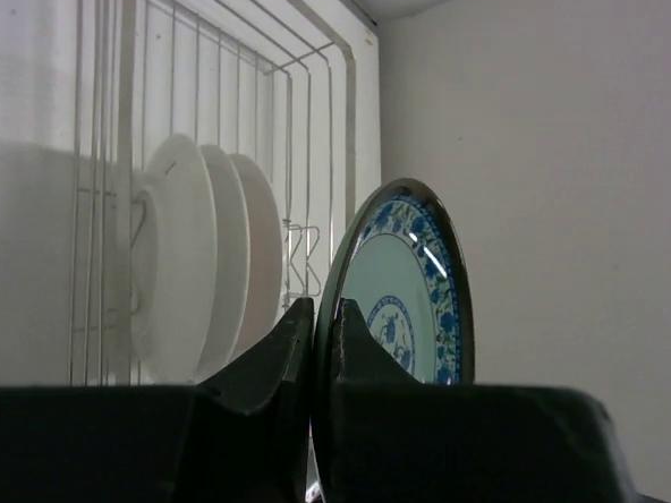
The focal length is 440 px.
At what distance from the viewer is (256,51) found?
1.769 ft

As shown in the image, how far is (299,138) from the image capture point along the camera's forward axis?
615mm

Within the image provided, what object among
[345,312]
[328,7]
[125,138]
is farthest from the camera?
[328,7]

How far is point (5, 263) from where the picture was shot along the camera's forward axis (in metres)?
0.30

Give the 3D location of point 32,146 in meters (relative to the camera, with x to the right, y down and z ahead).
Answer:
(-0.221, -0.076, 0.321)

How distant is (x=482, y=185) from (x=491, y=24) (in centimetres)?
29.4

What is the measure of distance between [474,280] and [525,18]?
0.48 meters

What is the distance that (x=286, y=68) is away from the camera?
0.59 metres

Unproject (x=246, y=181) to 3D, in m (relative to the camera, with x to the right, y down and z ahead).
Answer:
(-0.064, -0.050, 0.318)

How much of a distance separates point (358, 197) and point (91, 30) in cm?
49.2

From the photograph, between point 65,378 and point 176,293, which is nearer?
point 176,293

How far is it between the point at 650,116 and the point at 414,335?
28.09 inches

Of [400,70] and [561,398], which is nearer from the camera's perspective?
[561,398]

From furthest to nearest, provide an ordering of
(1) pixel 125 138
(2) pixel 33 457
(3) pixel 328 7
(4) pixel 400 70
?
(4) pixel 400 70 > (3) pixel 328 7 > (1) pixel 125 138 > (2) pixel 33 457

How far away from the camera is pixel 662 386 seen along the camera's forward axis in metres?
0.69

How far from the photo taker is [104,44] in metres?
0.37

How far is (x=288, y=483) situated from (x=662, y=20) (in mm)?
880

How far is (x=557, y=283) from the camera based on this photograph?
76.4cm

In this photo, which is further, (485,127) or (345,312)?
(485,127)

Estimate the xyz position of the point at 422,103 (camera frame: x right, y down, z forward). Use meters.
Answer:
(0.173, -0.296, 0.885)

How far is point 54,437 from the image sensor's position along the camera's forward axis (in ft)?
0.10

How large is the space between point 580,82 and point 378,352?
81.7cm

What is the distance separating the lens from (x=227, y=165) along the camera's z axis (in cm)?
28.3
